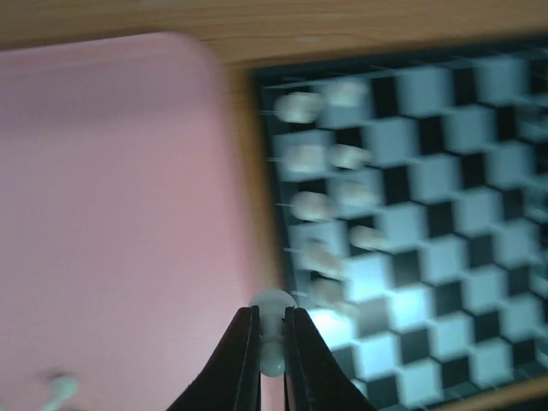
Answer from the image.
**Question:** Pixel [318, 32] — depth, in cm? Return JSON.
**Answer:** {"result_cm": 24.2}

**Question:** Pixel [150, 353] — depth, in cm? Return JSON.
**Answer:** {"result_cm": 23.8}

**Question:** Pixel [462, 333] — depth, in cm? Return JSON.
**Answer:** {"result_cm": 26.5}

**Question:** Pixel [293, 240] — depth, in cm? Return JSON.
**Answer:** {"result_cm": 23.5}

**Question:** Pixel [39, 360] — depth, in cm? Return JSON.
**Answer:** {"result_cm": 22.6}

**Question:** Pixel [175, 156] — depth, in cm? Return JSON.
**Answer:** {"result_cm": 23.0}

**Question:** What is the distance between the camera and pixel [544, 109], in cm? Return JSON.
**Answer:** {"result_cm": 26.2}

**Question:** Give me the direct distance from pixel [39, 360] to pixel [318, 32]. Use cm. Return JSON.
**Answer:** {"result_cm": 30.1}

